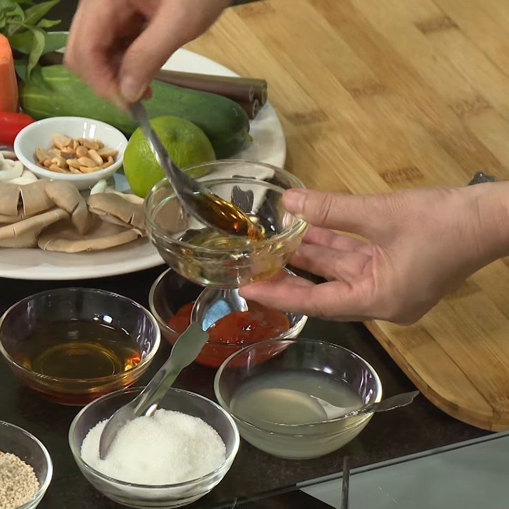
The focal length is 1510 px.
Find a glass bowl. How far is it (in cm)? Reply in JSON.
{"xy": [292, 363], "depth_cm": 88.3}
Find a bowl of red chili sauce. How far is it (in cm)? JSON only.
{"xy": [226, 328], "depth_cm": 90.3}
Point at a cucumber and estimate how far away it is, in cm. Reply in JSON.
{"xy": [162, 102], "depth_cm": 106.5}
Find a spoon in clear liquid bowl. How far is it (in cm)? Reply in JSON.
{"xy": [334, 409], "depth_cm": 85.7}
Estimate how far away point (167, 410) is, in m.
0.852
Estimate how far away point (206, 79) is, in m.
1.091
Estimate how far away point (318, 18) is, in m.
1.222
